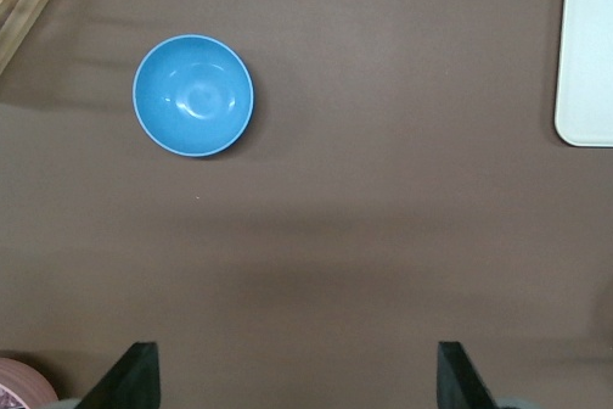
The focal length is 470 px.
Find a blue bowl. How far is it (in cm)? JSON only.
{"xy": [192, 82], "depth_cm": 55.8}
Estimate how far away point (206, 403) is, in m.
0.620
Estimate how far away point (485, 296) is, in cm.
61.0
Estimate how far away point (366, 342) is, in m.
0.614
